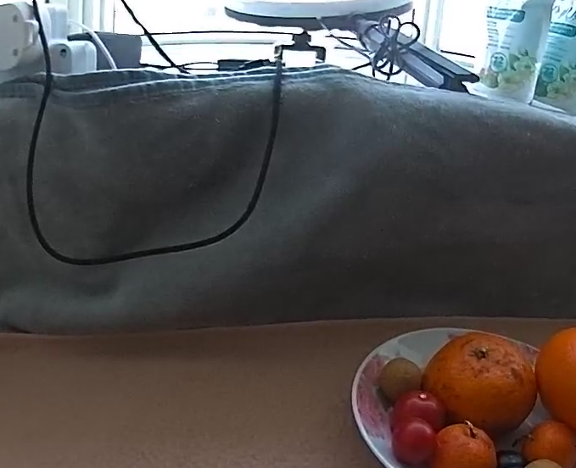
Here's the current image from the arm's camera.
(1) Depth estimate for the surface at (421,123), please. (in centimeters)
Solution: 33.9 cm
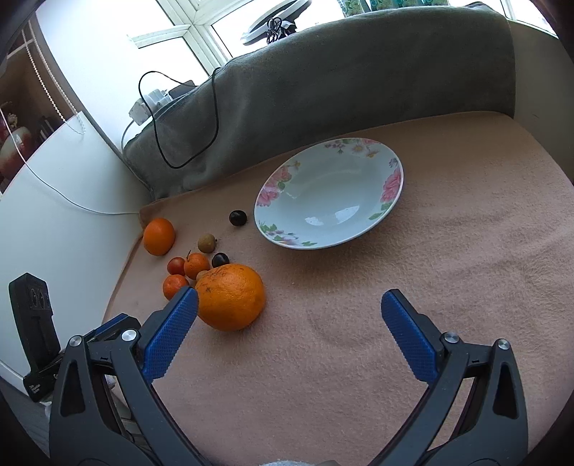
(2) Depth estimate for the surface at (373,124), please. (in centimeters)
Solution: 29.8 cm
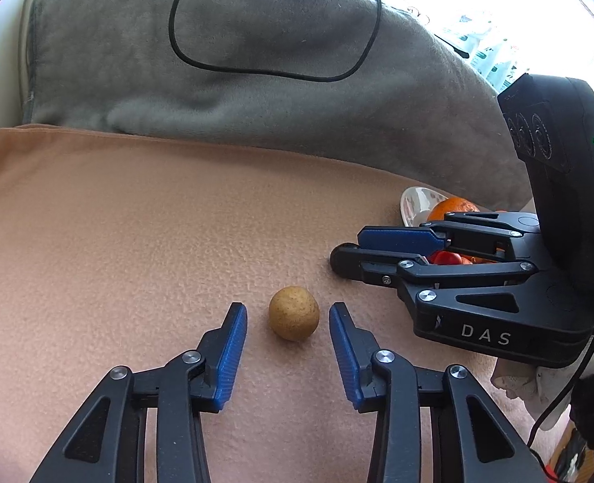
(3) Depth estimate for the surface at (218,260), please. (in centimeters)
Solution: 14.9 cm
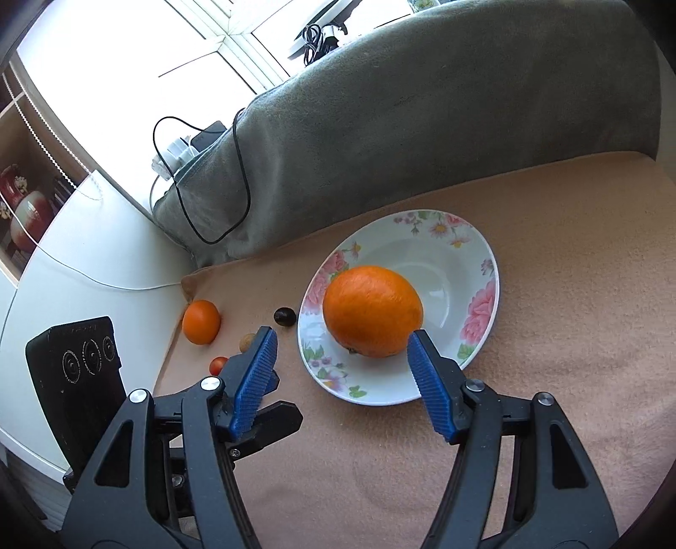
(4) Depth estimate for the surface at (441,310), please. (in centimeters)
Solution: 19.2 cm
